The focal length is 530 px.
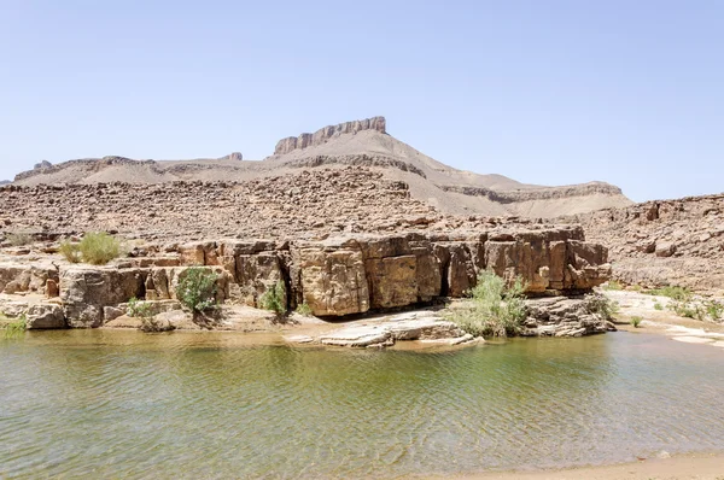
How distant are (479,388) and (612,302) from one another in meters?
16.7

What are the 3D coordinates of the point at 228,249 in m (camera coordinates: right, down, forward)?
(-5.91, 0.40, 23.61)

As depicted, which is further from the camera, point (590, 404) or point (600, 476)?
point (590, 404)

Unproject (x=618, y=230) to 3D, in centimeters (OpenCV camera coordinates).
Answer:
(2605, -92, 5412)

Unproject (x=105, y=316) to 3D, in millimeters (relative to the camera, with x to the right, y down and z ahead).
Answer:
(-10311, 3081, 21422)

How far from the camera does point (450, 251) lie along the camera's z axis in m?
25.4

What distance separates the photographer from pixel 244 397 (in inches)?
515

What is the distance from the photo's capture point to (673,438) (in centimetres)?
1105

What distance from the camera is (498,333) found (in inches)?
864

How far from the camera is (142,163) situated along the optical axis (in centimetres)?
7656

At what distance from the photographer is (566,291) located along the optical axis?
26500 millimetres

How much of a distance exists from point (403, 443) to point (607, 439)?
166 inches

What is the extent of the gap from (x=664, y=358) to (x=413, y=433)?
1208 cm

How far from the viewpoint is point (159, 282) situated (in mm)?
22906

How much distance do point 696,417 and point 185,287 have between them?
1809 cm

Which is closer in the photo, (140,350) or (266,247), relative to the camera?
(140,350)

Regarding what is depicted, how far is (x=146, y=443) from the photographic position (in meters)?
10.1

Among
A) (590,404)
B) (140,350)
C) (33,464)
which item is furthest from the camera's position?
(140,350)

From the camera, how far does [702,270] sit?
37906 mm

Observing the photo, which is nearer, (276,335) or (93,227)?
(276,335)

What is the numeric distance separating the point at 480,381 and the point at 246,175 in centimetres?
6214

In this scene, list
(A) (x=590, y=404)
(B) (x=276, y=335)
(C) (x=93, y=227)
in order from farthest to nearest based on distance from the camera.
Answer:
(C) (x=93, y=227)
(B) (x=276, y=335)
(A) (x=590, y=404)

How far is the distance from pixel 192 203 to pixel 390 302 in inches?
1277
